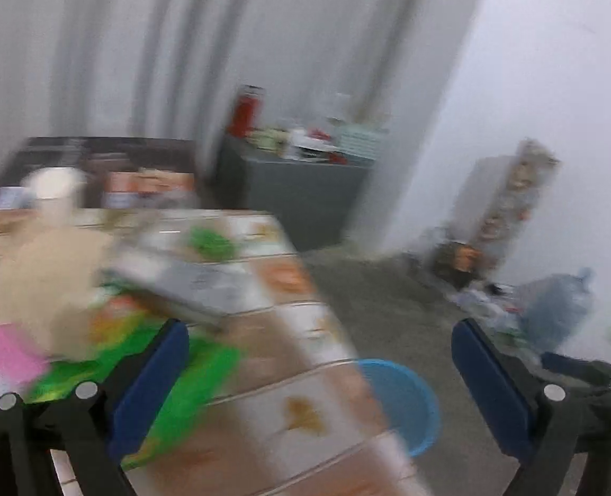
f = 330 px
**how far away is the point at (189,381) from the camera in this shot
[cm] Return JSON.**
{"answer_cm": 21.9}

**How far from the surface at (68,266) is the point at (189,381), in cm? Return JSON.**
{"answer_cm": 16.1}

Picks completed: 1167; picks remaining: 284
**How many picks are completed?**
1167 picks are completed.

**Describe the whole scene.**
A tiled counter on the left is covered with assorted items, including something bright green and a pale beige shape. Beyond it are a grey block with things on top, pale walls and a grey floor with a blue tub and clutter along the wall. Two gripper fingers with blue pads show at the bottom, and the image is blurry.

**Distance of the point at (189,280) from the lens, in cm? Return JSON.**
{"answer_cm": 34.1}

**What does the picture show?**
A blurry view of a room with a cluttered tiled counter, with dark and blue gripper fingers in the foreground.

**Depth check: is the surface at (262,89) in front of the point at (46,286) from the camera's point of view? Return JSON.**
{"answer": false}

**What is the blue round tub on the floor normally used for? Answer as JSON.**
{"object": "blue round tub", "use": "holding water or other items"}

